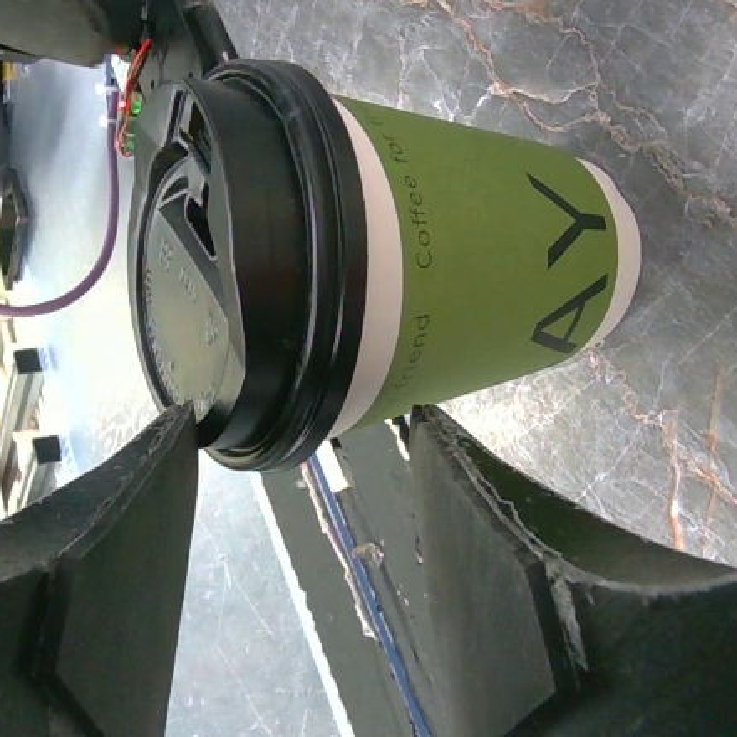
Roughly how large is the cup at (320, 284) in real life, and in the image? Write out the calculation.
True size ≈ 11.6 cm
Opposite edges: (131, 224), (562, 361)
Size in the image = √((562 - 131)² + (361 - 224)²) = 452 px
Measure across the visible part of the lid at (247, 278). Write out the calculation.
True size ≈ 8.0 cm
Opposite edges: (247, 62), (247, 468)
Size in the image = 468 - 62 = 406 px
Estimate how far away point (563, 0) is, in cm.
20.9
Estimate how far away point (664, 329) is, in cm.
19.3
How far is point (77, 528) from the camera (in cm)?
8.4
